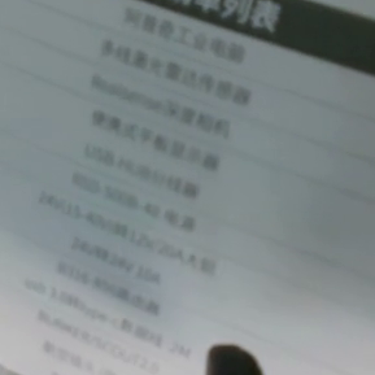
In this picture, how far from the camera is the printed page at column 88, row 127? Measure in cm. 12.3 cm
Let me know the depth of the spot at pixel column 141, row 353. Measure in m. 0.130 m
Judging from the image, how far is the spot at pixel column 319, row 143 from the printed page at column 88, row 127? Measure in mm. 36 mm
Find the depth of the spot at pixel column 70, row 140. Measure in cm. 12.5 cm
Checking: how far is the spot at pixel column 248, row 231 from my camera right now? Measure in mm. 118 mm
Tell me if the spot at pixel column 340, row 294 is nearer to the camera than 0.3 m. Yep
